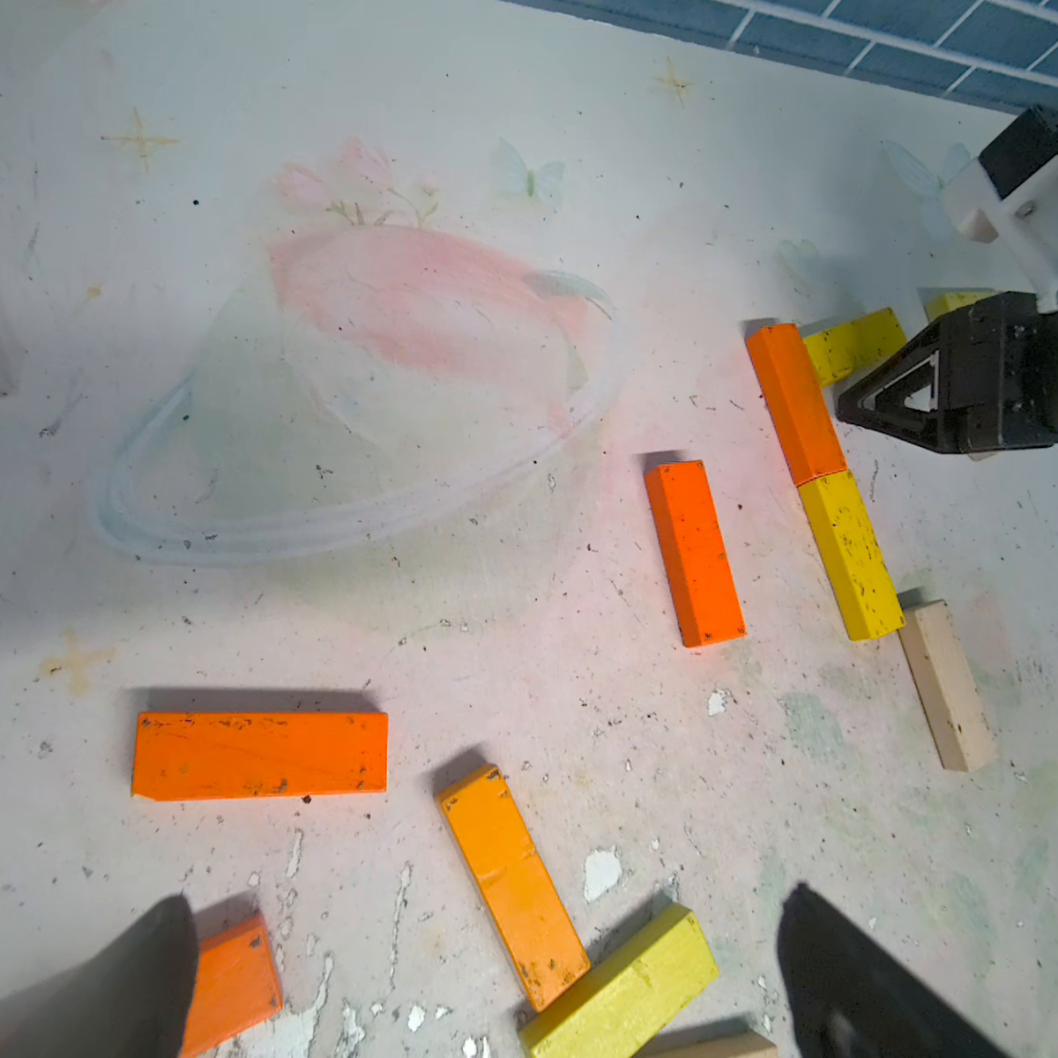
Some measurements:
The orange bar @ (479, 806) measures 3 centimeters across.
